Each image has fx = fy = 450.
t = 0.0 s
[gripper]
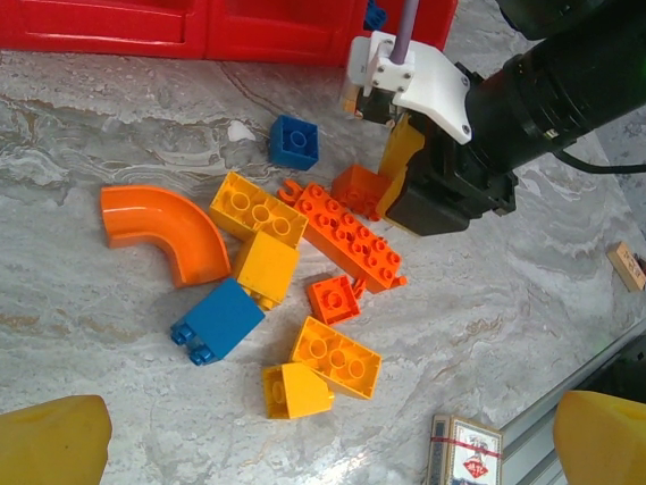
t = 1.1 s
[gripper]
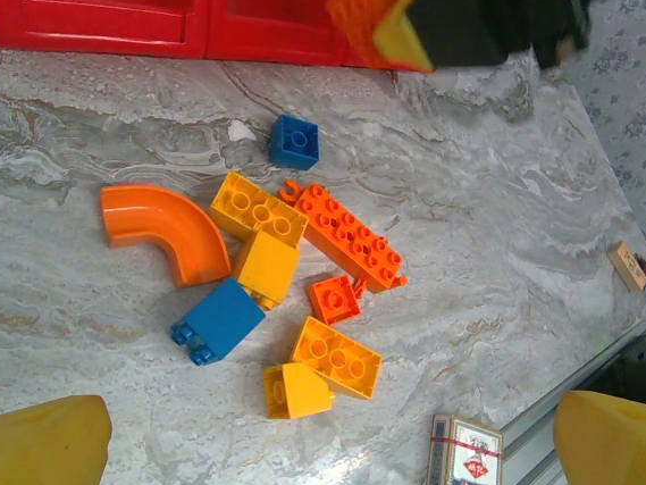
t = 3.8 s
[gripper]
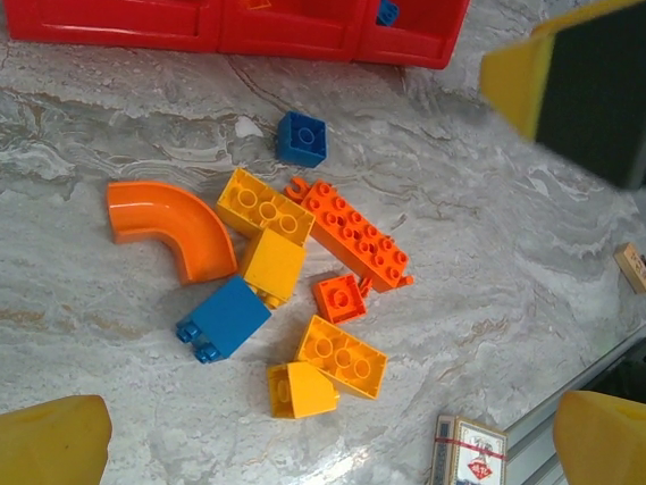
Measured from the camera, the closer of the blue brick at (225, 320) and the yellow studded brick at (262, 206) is the blue brick.
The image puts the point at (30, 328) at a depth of 8.9 inches.
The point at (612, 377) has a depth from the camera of 18.4 inches.
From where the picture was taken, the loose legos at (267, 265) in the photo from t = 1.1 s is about 10.9 inches away.
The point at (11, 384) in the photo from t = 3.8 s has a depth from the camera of 8.5 inches.
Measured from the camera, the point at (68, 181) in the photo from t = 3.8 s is 10.2 inches away.
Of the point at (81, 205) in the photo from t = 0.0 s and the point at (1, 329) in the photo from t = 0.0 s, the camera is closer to the point at (1, 329) in the photo from t = 0.0 s.
